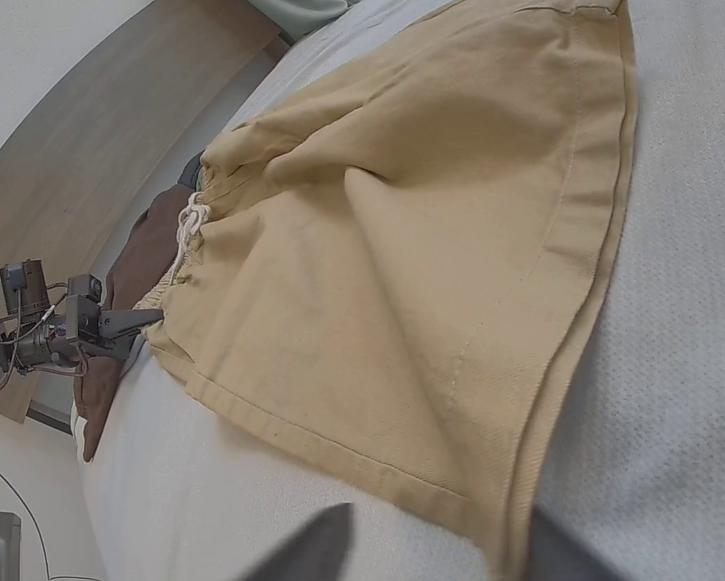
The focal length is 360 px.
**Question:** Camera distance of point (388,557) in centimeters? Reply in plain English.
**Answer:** Looks like 9.1 cm.

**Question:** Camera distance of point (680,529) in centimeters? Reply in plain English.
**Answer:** Looks like 4.7 cm.

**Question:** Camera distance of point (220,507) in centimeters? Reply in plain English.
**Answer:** Looks like 16.0 cm.

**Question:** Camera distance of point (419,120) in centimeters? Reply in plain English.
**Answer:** Looks like 16.3 cm.

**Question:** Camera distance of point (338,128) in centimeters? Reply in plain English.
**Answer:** Looks like 19.9 cm.

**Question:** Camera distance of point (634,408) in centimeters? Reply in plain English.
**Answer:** Looks like 6.7 cm.

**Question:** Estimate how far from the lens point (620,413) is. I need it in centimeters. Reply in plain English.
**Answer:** Maybe 6.9 cm.

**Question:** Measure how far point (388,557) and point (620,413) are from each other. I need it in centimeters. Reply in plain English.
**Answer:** Somewhere around 7.9 cm.

